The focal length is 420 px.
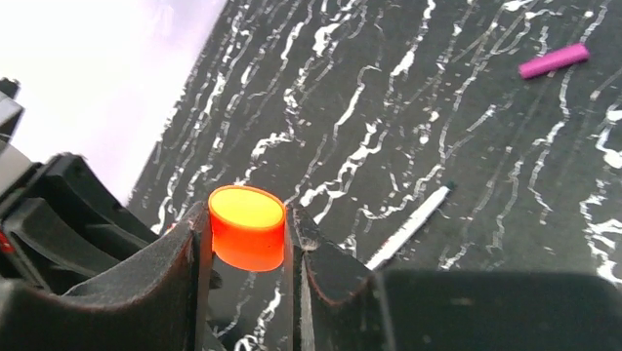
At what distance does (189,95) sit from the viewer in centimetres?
65.5

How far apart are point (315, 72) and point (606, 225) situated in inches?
12.22

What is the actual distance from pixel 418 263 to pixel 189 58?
0.510m

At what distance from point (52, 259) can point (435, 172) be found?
0.284 meters

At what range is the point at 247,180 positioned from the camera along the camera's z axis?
504 mm

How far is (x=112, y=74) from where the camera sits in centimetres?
62.4

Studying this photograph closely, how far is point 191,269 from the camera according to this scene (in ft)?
0.313

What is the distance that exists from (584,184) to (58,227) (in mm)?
322

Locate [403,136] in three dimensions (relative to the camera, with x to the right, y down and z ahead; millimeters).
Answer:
(82, -36, 389)

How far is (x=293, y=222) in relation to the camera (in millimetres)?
119

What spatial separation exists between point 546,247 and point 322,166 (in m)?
0.210

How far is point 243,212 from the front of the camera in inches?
5.23

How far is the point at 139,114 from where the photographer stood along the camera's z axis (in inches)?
26.49

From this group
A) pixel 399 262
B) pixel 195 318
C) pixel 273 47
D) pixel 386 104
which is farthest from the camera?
pixel 273 47

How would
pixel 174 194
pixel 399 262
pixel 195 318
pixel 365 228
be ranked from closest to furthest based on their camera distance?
1. pixel 195 318
2. pixel 399 262
3. pixel 365 228
4. pixel 174 194

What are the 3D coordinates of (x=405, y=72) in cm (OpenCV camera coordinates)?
(8.8, -9.8, 40.7)

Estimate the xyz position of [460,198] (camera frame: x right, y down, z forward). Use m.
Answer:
(0.115, 0.017, 0.341)

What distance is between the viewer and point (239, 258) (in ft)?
0.453

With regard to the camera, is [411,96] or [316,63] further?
[316,63]

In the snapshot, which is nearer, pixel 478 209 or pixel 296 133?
pixel 478 209

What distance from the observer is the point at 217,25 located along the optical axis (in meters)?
0.664

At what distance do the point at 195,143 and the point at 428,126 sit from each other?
1.150ft

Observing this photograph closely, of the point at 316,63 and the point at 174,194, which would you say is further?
the point at 174,194
